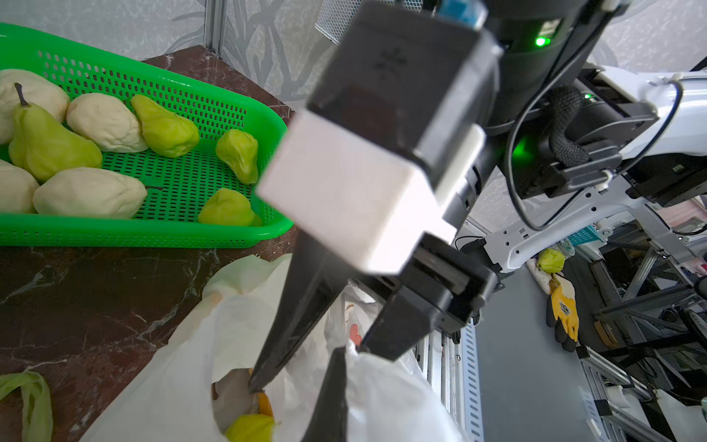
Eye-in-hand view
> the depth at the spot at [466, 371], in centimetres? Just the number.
46.2
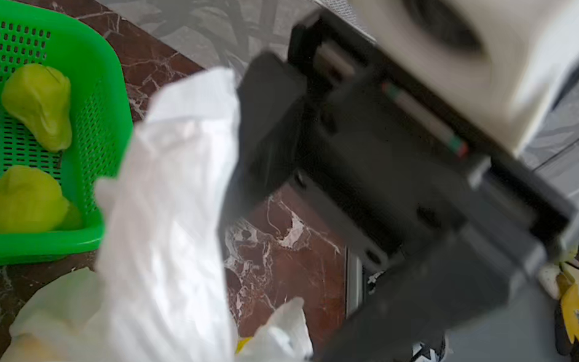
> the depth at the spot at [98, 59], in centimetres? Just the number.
41.9
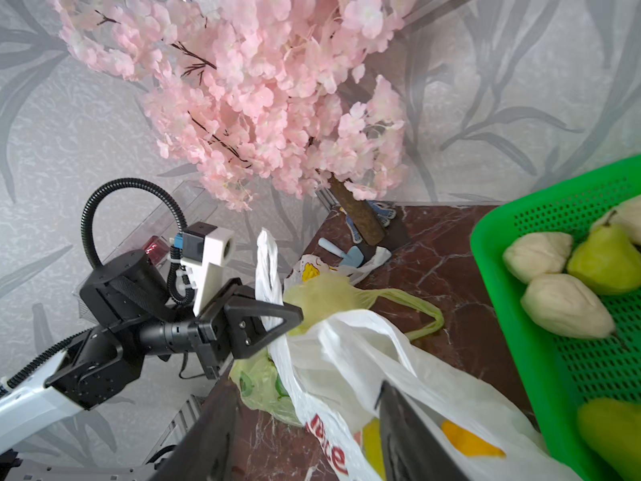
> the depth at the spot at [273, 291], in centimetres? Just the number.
28.6
